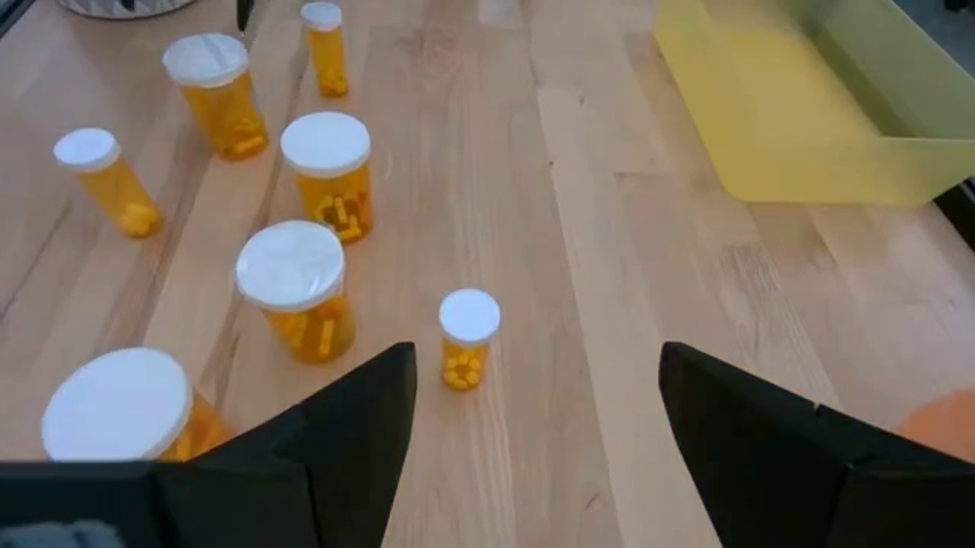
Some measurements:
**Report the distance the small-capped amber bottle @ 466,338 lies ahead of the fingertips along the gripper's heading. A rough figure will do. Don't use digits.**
nine centimetres

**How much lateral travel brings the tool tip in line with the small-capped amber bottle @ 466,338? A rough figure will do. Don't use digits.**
two centimetres to the left

